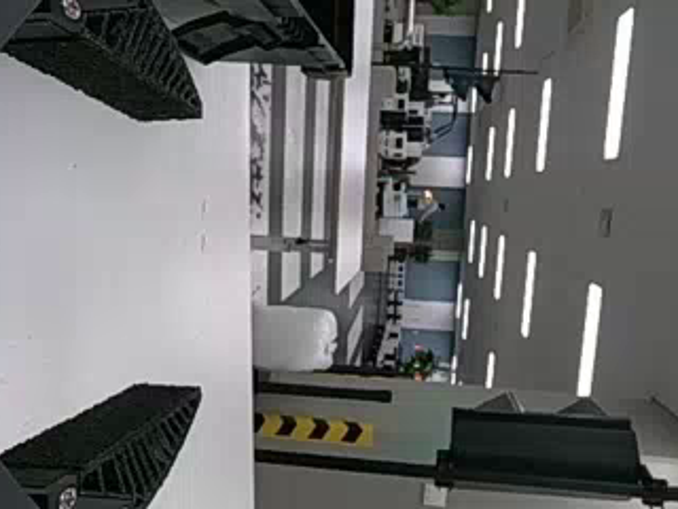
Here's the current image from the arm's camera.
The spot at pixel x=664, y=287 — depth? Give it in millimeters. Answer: 2991 millimeters
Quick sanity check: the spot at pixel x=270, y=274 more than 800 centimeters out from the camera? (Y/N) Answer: N
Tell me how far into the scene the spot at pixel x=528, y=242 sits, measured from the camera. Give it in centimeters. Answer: 679.2 centimeters
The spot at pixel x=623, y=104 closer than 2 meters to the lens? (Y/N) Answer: N
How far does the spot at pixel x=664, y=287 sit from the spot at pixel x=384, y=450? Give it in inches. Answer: 87.0 inches
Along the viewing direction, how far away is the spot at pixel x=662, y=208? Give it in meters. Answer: 3.082 meters
